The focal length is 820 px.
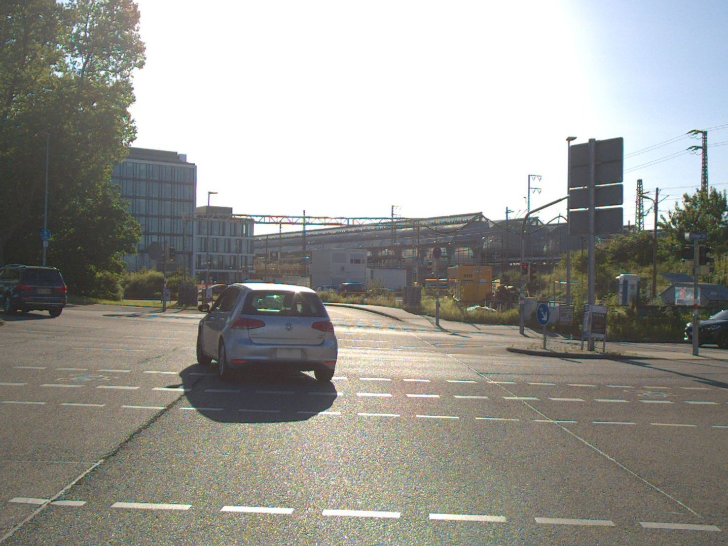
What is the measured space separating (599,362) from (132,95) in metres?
45.2

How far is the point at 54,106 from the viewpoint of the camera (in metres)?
47.7

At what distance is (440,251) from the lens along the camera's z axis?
135ft

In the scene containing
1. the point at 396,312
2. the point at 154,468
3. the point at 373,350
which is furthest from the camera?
the point at 396,312

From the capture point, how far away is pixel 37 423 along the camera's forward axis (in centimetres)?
845

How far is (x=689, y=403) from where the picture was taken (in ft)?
37.8

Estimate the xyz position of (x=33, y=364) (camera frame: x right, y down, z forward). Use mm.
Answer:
(-5620, 1484, 14179)

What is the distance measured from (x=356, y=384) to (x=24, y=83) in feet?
144

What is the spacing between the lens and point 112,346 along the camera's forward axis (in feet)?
60.0

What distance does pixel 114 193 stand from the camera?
53.3m

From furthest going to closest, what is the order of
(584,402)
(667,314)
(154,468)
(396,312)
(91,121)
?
(91,121) > (396,312) > (667,314) > (584,402) > (154,468)

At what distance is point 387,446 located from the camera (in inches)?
299

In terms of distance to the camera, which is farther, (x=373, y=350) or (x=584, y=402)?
(x=373, y=350)

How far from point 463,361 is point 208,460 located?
11.2 m

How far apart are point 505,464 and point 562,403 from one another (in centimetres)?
443

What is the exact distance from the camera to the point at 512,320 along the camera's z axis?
41738 millimetres

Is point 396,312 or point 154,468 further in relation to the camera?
point 396,312

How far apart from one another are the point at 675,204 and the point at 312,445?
64.6 m

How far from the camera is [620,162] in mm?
22743

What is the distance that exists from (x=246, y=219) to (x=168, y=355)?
34.9 meters

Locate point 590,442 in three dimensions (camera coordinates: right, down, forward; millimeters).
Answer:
(2300, 1634, 8218)

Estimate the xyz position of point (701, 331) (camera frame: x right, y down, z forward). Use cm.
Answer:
(1321, 220, 3159)

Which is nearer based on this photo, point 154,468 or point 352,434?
point 154,468
